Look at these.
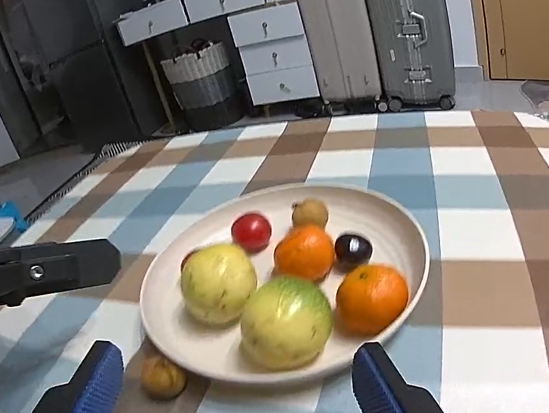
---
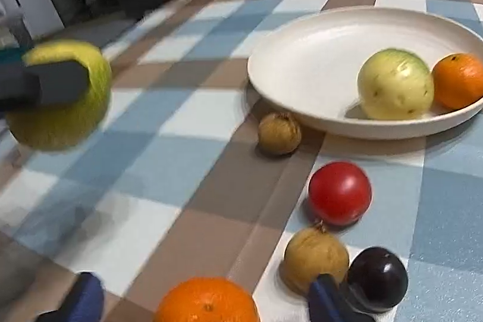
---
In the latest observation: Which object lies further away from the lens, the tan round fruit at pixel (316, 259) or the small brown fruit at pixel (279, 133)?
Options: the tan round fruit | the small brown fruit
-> the small brown fruit
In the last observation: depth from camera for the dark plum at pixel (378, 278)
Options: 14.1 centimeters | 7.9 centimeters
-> 14.1 centimeters
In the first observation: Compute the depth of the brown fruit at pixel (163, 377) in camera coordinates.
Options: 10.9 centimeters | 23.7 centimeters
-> 23.7 centimeters
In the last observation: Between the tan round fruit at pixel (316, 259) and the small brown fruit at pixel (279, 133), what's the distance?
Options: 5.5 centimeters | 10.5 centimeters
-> 10.5 centimeters
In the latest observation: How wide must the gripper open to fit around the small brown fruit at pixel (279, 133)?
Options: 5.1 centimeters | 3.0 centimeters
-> 3.0 centimeters
